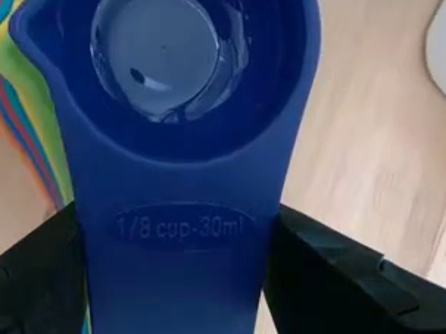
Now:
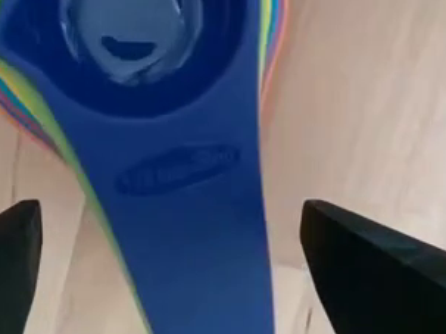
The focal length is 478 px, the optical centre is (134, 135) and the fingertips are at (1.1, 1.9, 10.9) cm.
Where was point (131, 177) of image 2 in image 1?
[127, 223]
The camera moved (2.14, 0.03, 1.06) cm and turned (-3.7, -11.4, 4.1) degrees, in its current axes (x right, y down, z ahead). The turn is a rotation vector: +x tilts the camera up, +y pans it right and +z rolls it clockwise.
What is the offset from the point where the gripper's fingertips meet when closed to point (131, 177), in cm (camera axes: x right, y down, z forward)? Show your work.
Same point in image 1: (127, 223)
Lens distortion: small
Corrected for the turn = (127, 223) rotated by (3.7, 11.4, -4.1) degrees = (228, 189)
Parallax in x = 228 - 131 = 97 px
Pixels from centre = 228 - 134 = 94 px
Depth = (focal length * move right - pixels from centre * move ahead) / parallax = (478 * 2.14 - 94 * 1.06) / 97 = (1022.92 - 99.64) / 97 = 923.28 / 97 = 9.5 cm
Right of the camera = (x - centre x) * depth / focal length = (131 - 134) * 9.5 / 478 = -0.1 cm
Down from the camera = (y - centre y) * depth / focal length = (177 - 135) * 9.5 / 478 = 0.8 cm
Offset = (right, down, depth) - fingertips = (-0.1, 0.8, 9.5) - (1.1, 1.9, 10.9) = (-1.2, -1.1, -1.4) cm
Would closing now pinch that exact spot? maybe
